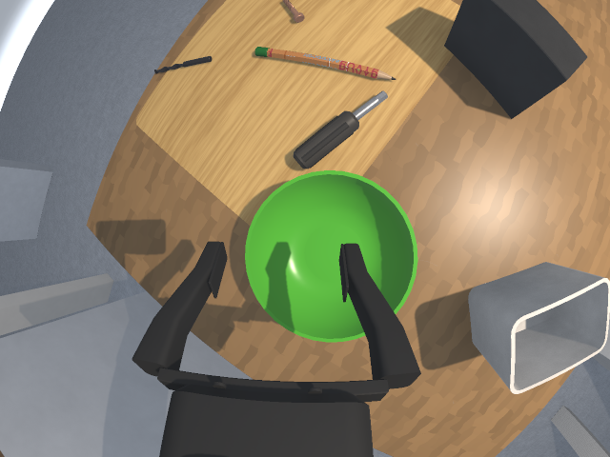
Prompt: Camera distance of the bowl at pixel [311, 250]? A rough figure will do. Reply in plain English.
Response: I'd say 244 millimeters.

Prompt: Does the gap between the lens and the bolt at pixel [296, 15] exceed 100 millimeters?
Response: yes

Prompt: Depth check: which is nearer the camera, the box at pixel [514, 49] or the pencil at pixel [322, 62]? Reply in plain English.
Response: The box is closest.

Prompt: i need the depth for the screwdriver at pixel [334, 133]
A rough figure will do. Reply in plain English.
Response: It's 219 millimeters away.

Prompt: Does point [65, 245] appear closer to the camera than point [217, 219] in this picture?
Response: no

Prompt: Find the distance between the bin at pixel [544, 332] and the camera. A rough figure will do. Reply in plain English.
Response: About 182 millimeters from the camera.

